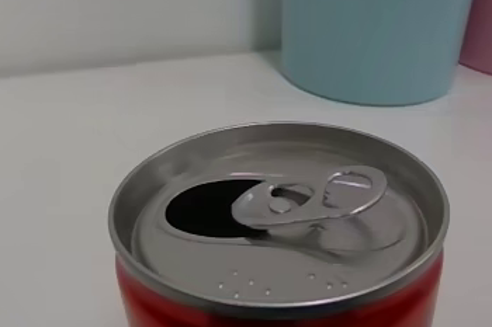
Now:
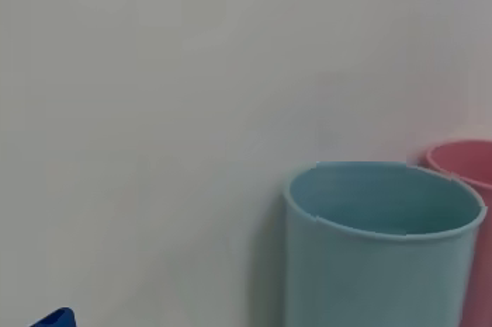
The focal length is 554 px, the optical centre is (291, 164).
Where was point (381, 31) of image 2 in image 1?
out of view
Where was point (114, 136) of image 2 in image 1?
out of view
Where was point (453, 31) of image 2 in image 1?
out of view
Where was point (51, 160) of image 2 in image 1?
out of view
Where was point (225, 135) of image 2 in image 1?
out of view
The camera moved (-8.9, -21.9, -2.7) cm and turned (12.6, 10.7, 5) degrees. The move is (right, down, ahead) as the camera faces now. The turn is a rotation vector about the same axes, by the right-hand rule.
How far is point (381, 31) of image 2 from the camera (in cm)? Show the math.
In image 1: out of view, so can't triangulate
Depth ≈ 51.3 cm
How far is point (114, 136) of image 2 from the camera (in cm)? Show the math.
In image 1: out of view, so can't triangulate
Depth ≈ 40.7 cm
